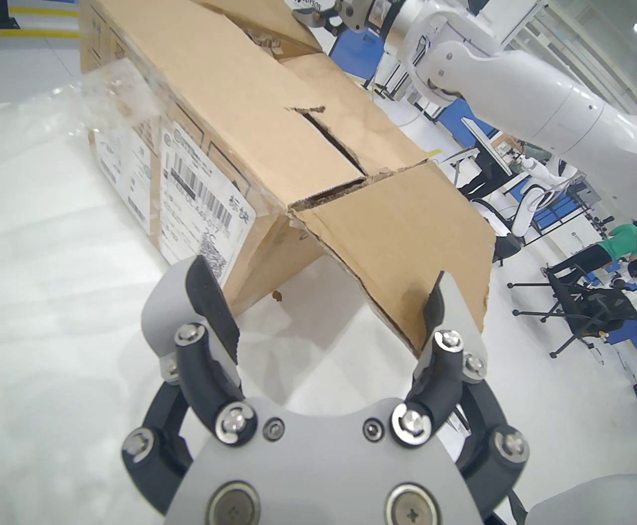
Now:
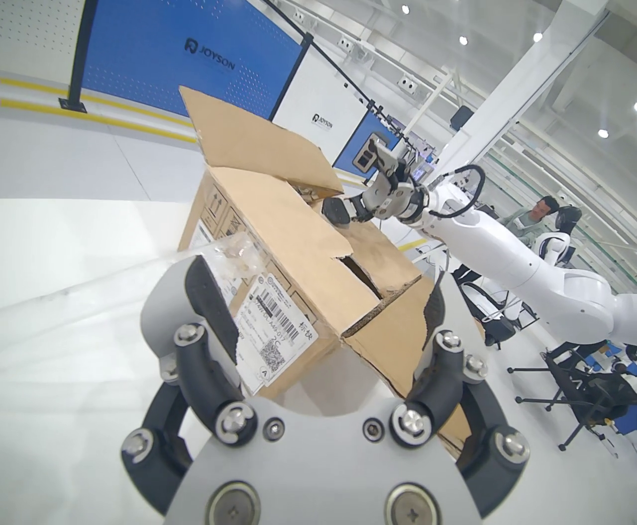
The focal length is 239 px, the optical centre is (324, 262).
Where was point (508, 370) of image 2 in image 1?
[508, 285]
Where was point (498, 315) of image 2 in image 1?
[505, 232]
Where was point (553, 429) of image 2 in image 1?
[545, 337]
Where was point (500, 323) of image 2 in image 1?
[506, 240]
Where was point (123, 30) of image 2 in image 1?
out of view
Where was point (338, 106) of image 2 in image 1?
out of view
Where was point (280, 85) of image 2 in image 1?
out of view
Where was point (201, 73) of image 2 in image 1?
out of view
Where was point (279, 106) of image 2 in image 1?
out of view
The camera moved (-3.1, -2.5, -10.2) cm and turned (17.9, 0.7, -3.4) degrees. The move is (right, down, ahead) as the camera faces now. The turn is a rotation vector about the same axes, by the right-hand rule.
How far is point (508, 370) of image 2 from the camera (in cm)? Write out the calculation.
Match in image 1: (508, 285)
Lens distortion: too large to triangulate
Depth by eye ~ 241.7 cm
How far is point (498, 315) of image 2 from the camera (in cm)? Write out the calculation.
Match in image 1: (505, 232)
Lens distortion: small
Without the rotation = (505, 232) rotated by (-17.9, -0.7, 3.4) degrees = (503, 318)
Shift in x = 503 - 498 = 5 px, too small to triangulate
Depth by eye ~ 244.6 cm
